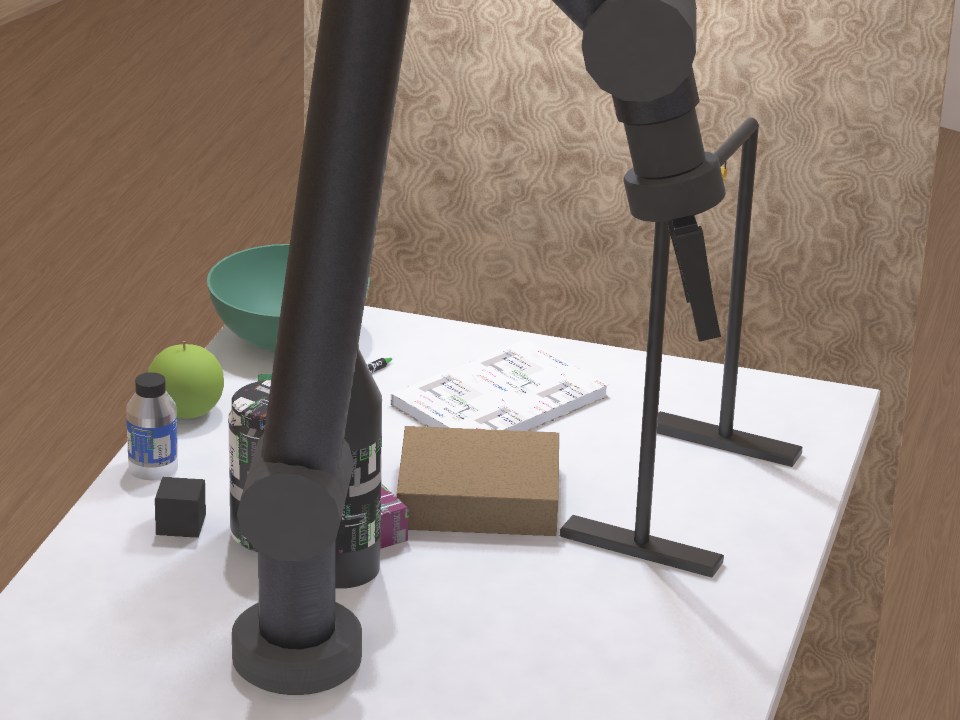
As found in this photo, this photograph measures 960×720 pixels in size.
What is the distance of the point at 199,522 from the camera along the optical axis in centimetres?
260.6

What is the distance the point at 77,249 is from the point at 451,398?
212.9cm

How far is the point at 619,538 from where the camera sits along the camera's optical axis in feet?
8.554

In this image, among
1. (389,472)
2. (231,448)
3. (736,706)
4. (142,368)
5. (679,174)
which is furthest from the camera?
(142,368)

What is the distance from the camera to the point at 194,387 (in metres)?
2.770

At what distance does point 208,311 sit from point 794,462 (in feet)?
6.706

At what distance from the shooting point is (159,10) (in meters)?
5.889

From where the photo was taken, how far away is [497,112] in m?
3.116

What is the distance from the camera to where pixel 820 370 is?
10.325 ft

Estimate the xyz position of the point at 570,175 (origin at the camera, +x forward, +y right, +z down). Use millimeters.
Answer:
(3125, 106, -215)

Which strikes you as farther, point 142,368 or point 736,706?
point 142,368

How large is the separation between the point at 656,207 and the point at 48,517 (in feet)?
6.756

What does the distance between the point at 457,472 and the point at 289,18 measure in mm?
3355

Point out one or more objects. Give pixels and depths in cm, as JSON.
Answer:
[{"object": "book", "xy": [501, 391], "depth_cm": 285.3}, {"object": "bottle", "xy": [151, 429], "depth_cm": 267.3}]

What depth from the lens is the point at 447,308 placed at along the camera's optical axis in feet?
10.679

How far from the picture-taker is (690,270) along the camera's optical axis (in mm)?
2155

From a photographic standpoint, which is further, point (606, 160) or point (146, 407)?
point (606, 160)

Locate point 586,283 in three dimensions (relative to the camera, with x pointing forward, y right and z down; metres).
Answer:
(3.184, 0.127, -0.091)
